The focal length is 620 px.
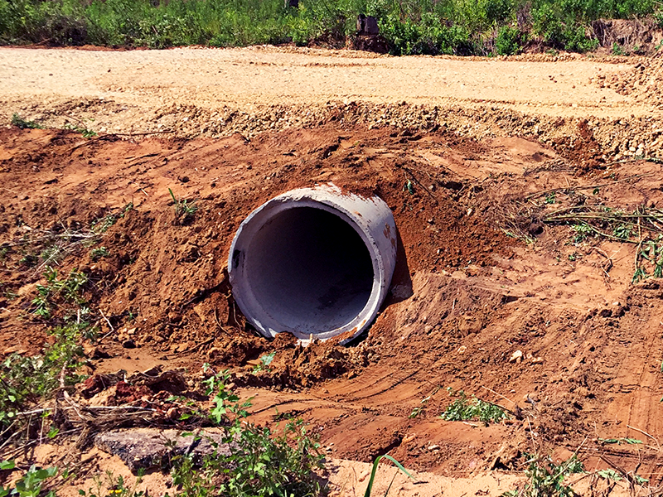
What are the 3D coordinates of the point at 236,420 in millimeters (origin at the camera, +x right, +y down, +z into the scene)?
(-562, 1019, 3702)

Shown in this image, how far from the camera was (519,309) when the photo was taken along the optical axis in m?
5.48

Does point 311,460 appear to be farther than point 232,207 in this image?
No

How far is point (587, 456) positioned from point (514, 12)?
33.4ft

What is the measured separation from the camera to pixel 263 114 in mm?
7957

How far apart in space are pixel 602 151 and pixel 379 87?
3498 mm

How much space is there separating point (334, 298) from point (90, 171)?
3.22m

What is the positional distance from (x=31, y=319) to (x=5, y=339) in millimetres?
350

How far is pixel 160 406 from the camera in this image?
418 cm

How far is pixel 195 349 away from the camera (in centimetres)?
556

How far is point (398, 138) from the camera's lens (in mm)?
7288

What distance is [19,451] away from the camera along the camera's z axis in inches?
152

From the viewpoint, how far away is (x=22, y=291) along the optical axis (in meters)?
5.91

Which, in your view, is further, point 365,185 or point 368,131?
point 368,131

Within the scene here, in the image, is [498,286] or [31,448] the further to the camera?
[498,286]

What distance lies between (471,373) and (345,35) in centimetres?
897

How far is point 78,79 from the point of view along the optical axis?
1011cm

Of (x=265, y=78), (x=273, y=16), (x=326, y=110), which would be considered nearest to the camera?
(x=326, y=110)

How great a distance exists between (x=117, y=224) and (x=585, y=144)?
5305mm

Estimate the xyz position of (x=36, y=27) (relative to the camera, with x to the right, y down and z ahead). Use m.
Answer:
(-6.03, -4.51, 12.85)

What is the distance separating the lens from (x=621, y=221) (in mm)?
6182

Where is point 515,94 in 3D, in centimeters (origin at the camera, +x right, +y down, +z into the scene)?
(260, -218, 871)

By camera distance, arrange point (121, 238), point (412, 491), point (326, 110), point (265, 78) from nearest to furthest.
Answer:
point (412, 491) < point (121, 238) < point (326, 110) < point (265, 78)
